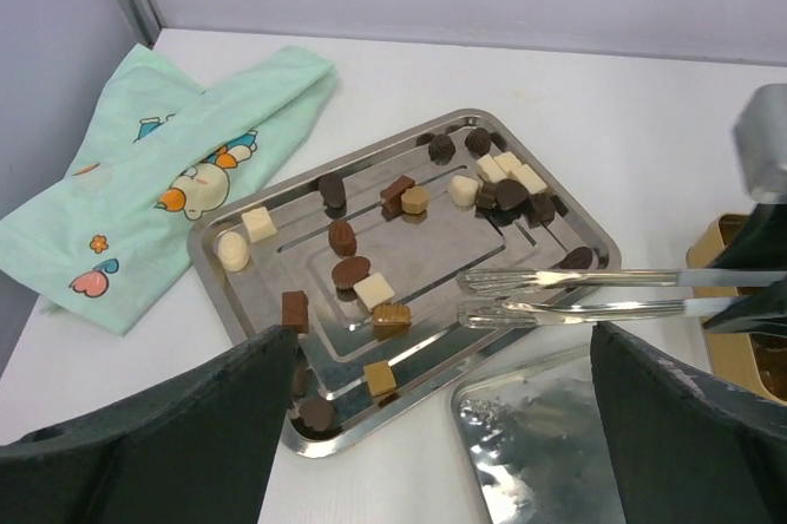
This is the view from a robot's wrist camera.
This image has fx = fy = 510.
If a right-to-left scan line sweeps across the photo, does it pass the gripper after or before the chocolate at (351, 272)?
Before
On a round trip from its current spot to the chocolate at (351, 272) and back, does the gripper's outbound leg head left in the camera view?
Yes
